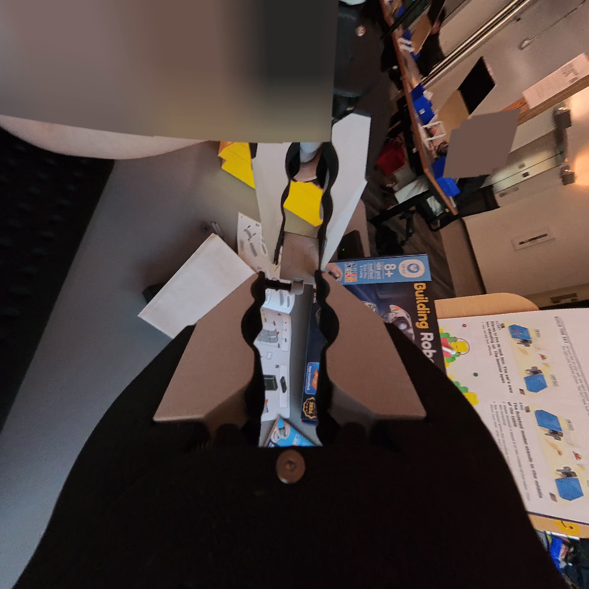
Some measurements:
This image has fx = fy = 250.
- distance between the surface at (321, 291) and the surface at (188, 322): 25.3 centimetres
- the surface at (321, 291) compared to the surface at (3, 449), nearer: The surface at (321, 291)
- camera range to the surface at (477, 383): 41.7 centimetres
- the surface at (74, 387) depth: 25.4 centimetres
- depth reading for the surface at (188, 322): 32.0 centimetres
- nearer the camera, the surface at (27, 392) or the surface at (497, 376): The surface at (27, 392)
